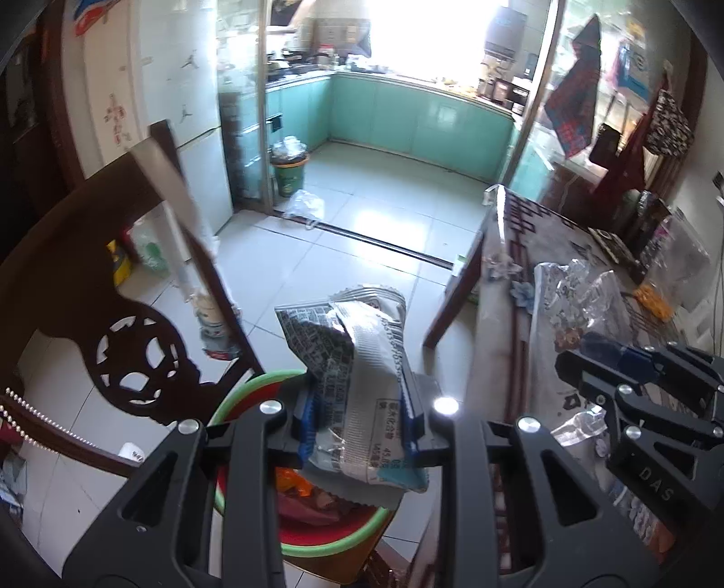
Input: Using depth, how far is pixel (461, 125) from pixel (469, 141)?
Output: roughly 0.17 m
Input: Can you see the floor?
Output: yes
